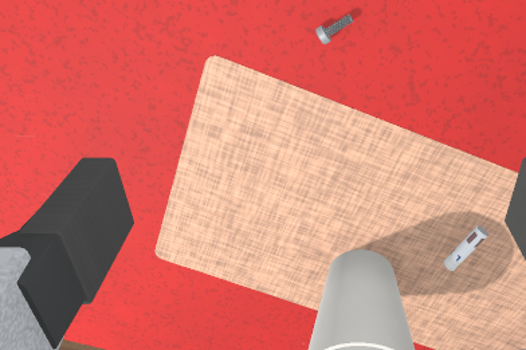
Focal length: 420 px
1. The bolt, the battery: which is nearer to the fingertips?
bolt
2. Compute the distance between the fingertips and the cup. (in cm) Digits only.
19.6
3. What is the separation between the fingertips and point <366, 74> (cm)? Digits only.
17.7
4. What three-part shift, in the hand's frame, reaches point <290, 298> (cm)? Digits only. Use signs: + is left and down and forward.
(2.9, 25.5, 15.8)
